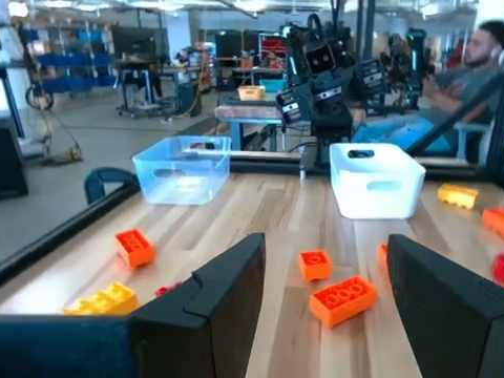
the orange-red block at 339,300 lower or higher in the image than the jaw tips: Lower.
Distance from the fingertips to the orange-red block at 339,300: 25.7 cm.
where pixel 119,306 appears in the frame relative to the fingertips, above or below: Below.
